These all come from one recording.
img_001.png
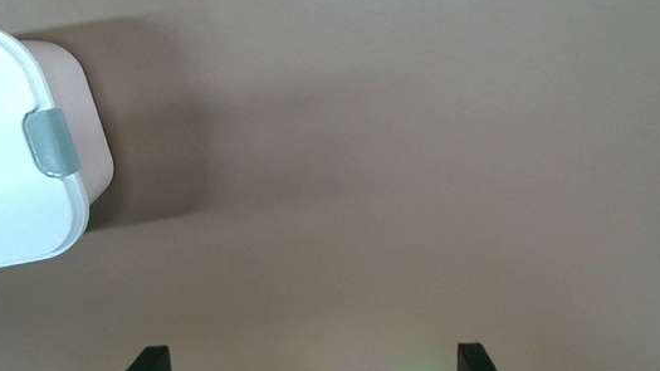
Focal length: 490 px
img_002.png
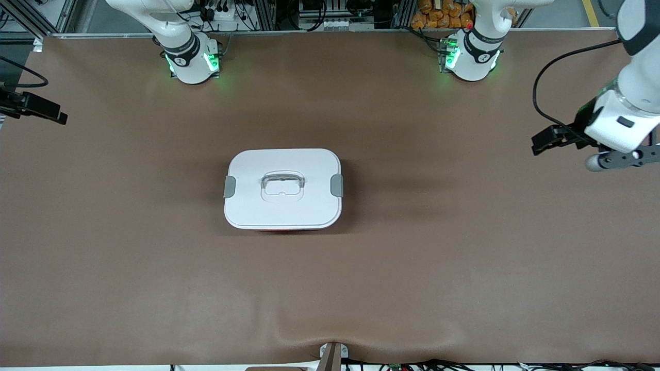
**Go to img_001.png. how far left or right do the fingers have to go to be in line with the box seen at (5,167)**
left 12.4 inches

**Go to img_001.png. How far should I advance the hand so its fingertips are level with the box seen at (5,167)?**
12.1 inches

